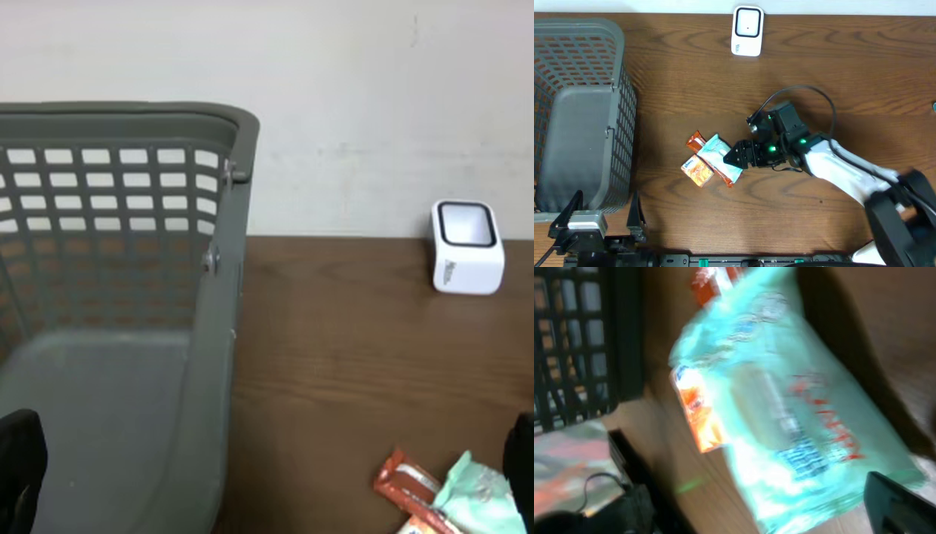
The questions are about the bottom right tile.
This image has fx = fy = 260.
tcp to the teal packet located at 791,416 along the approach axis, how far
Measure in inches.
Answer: About 1.0 inches
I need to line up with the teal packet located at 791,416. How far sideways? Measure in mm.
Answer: Right 18 millimetres
